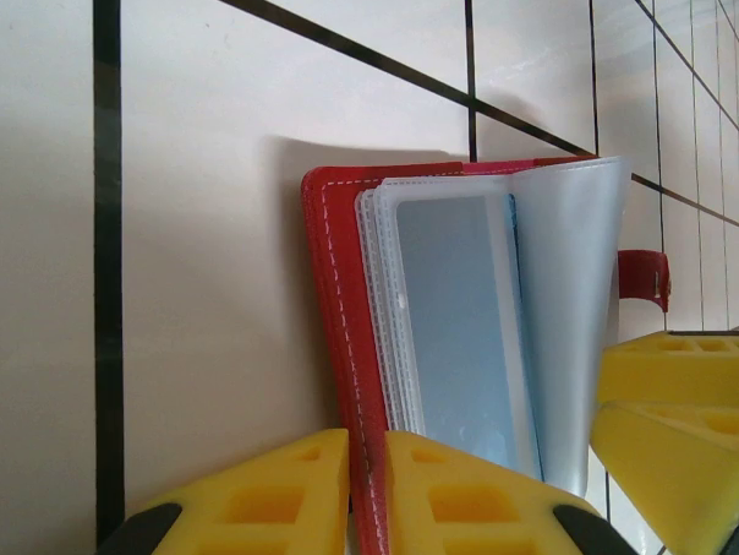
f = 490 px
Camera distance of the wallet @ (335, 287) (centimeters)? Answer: 9.2 cm
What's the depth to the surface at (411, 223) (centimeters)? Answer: 10.4 cm
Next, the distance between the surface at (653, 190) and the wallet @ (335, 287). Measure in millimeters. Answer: 252 mm
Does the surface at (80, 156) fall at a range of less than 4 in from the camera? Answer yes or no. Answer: Yes
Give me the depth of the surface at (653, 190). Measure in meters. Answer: 0.274 m
